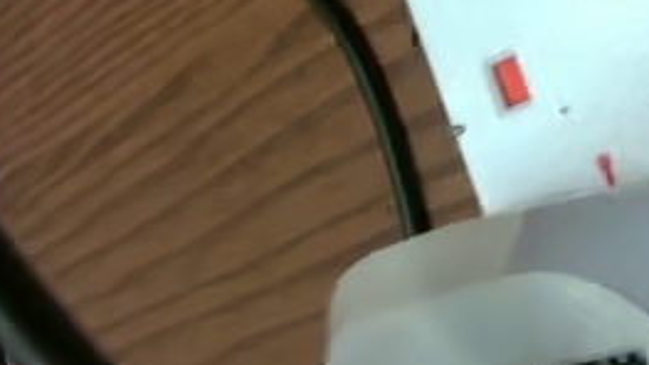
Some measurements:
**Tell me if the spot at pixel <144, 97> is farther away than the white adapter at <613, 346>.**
yes

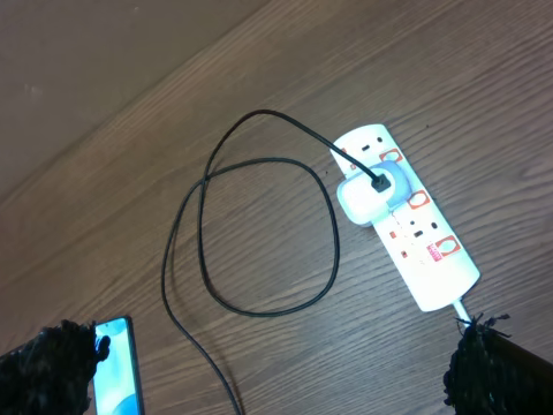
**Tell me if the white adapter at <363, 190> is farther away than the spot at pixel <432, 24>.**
no

